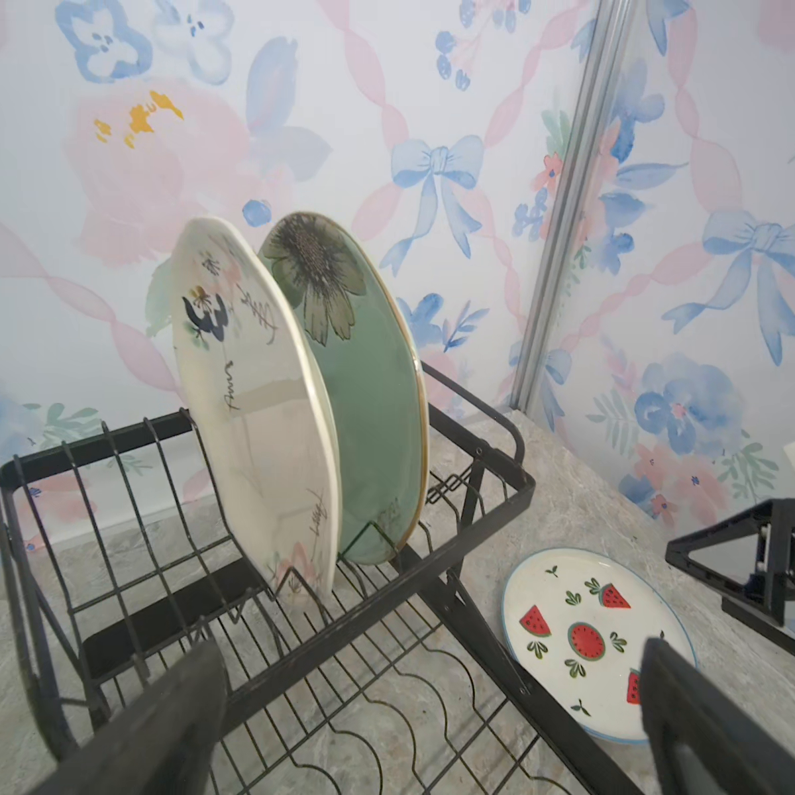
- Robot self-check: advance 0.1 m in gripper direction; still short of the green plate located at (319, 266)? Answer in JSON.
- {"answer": true}
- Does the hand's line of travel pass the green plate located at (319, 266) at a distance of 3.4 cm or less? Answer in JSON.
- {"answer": false}
